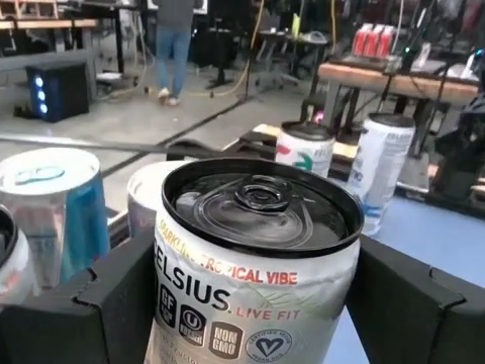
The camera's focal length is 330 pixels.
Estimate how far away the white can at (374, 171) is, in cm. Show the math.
Actual size ≈ 5.5 cm
Edges: (352, 164), (397, 179)
Apparent size = √((397 − 352)² + (179 − 164)²) = 47 px
Distance from the camera = focal length × actual size ÷ apparent size = 330 × 5.5 ÷ 47 = 38.6 cm
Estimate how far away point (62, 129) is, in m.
2.58
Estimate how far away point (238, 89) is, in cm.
401.2
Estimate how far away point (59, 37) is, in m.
2.73
